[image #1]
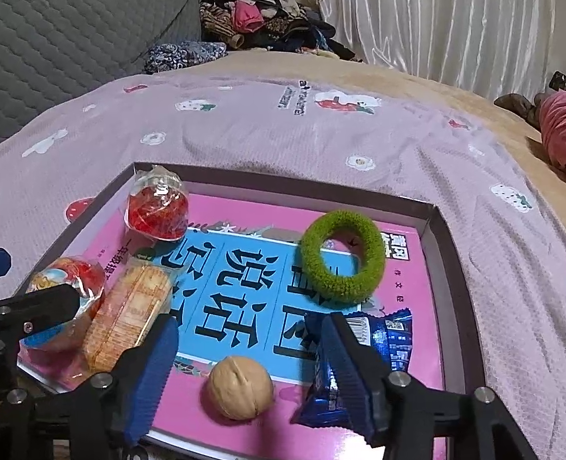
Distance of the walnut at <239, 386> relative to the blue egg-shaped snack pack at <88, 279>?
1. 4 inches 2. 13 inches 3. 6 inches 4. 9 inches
1
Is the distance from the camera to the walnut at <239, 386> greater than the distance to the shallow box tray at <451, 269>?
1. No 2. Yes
1
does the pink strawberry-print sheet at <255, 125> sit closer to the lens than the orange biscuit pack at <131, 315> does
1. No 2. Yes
1
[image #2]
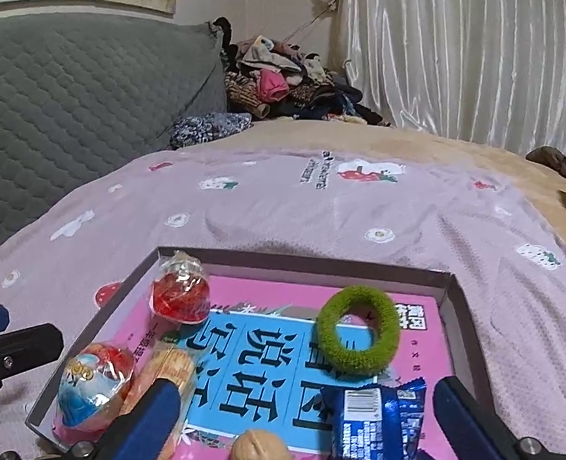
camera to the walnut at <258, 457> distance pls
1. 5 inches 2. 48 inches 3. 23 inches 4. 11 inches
1
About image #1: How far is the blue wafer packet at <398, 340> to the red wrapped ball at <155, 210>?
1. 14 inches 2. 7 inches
2
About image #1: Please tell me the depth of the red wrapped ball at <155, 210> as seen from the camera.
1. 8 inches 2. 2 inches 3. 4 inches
1
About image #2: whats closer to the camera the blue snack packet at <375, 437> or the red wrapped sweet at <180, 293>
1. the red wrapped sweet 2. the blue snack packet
2
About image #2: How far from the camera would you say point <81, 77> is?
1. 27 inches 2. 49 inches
1
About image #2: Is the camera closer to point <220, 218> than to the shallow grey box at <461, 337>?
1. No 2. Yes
1
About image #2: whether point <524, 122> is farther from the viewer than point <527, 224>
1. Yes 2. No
1
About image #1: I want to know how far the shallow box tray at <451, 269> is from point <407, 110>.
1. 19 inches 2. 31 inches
1
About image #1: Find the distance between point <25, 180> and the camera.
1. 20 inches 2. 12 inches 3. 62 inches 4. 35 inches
2
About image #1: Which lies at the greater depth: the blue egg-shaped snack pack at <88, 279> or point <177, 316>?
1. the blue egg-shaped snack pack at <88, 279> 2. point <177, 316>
2
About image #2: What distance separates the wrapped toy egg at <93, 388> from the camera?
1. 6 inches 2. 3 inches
1
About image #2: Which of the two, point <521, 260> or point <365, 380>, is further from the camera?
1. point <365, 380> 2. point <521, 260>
2
